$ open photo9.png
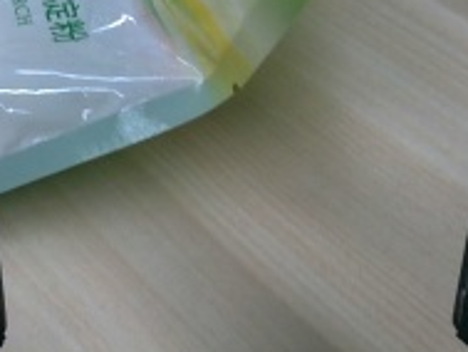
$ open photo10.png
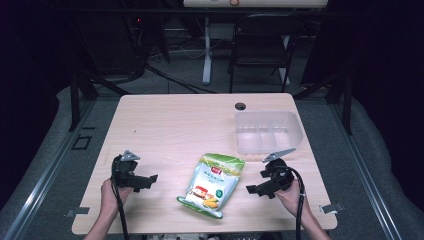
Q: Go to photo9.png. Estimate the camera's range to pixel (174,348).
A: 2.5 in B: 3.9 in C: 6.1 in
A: C
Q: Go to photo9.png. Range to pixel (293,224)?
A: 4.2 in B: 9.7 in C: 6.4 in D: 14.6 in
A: C
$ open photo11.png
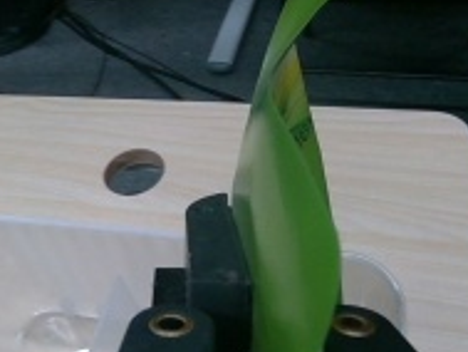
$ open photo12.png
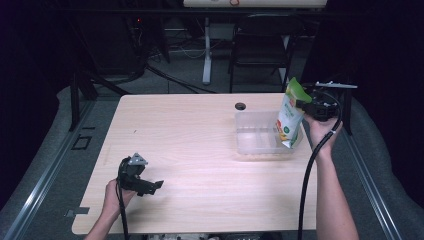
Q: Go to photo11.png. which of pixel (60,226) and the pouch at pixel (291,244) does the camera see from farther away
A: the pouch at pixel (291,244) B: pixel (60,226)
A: B
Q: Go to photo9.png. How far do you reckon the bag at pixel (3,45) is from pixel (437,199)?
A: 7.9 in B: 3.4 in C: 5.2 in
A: C
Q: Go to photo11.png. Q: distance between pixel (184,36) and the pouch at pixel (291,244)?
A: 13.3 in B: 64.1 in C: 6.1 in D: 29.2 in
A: B
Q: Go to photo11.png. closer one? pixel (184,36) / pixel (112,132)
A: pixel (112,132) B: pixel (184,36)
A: A
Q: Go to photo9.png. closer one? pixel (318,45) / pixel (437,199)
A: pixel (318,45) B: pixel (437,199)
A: B
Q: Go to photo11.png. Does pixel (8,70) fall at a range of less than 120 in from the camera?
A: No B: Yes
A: B
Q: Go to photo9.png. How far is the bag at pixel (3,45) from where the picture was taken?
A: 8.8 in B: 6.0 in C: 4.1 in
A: B
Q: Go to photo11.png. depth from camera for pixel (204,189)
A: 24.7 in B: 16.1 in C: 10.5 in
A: B
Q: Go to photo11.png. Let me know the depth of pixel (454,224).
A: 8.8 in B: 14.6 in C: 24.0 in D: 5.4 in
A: B
